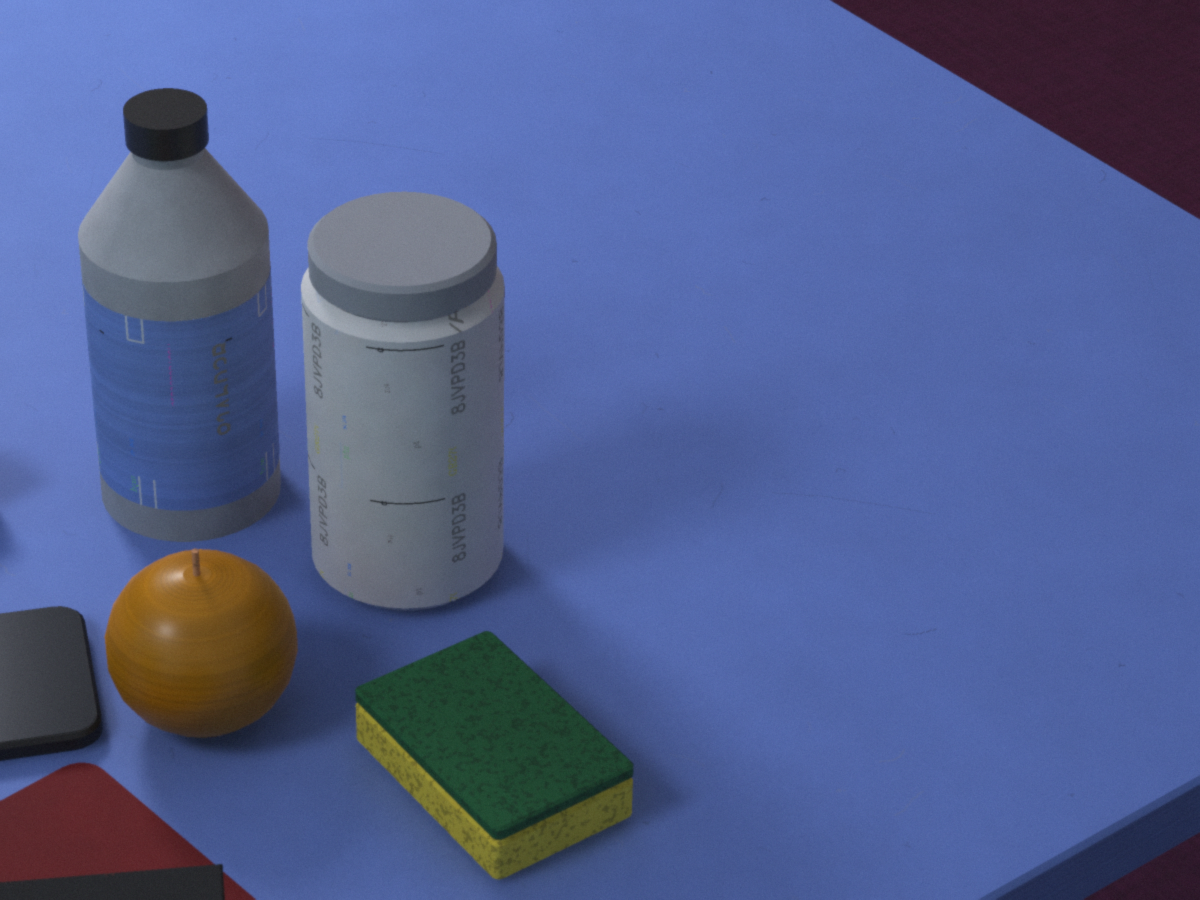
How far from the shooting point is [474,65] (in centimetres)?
146.3

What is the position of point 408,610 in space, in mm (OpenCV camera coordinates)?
(-71, 60, 1124)

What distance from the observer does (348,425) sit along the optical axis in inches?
42.26

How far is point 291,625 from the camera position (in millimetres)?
1053

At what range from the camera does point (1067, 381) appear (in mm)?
1257

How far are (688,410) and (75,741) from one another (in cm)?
30.7

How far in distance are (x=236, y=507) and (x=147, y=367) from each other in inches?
2.93

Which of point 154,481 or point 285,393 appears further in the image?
point 285,393

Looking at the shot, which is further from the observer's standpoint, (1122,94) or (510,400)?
(1122,94)

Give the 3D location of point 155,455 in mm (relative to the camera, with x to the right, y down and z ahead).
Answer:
(-166, 2, 1132)

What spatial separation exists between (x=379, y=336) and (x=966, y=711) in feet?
0.819

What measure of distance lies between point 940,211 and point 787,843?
0.423m

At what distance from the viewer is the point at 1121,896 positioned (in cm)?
202.1

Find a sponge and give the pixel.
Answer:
(494,753)

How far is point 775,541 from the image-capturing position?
45.82 inches

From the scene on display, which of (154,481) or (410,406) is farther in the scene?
(154,481)

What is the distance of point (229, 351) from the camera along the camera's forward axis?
111.2 cm

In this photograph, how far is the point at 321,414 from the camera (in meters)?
1.082

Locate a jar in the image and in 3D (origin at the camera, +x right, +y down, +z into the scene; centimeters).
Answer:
[404, 399], at (-6.9, -1.8, 106.1)
